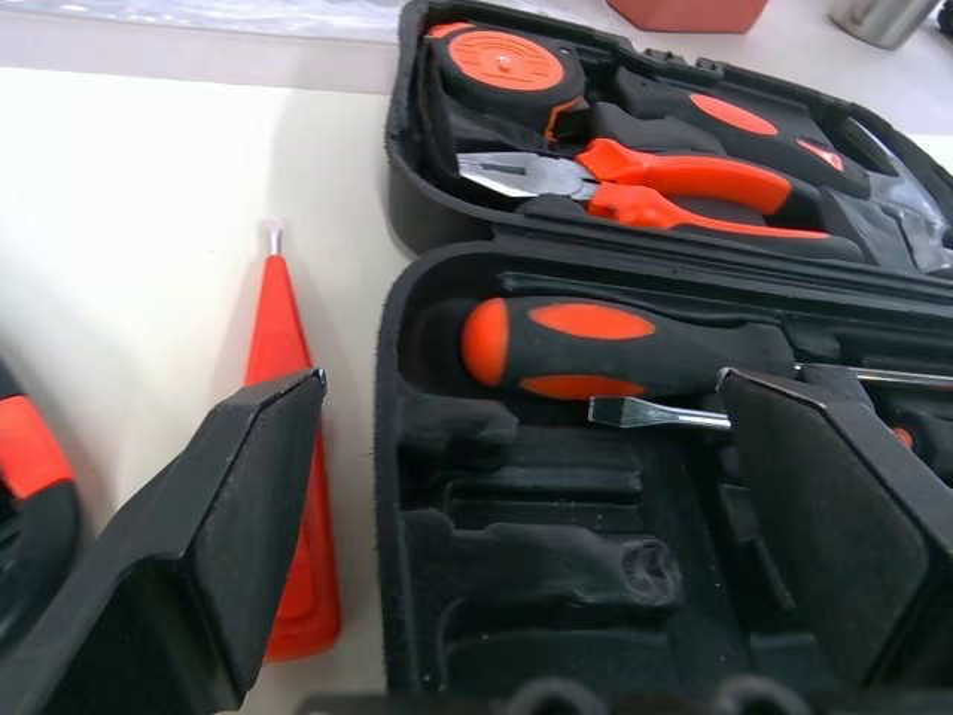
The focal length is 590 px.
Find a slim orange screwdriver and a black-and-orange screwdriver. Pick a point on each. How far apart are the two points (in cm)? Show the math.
Slim orange screwdriver: pixel (306, 629), depth ≈ 10.6 cm
Black-and-orange screwdriver: pixel (568, 349), depth ≈ 14.2 cm
Difference in the image plane ≈ 7.4 cm
Depth difference = 14.2 − 10.6 = 3.6 cm
Total distance = √(difference in the image plane² + depth difference²) = √(7.4² + 3.6²) = 8.2 cm
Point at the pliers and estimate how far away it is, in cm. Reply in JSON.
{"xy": [623, 182], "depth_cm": 19.1}
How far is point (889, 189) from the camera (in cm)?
24.7
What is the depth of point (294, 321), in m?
0.147
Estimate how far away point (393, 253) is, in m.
0.185
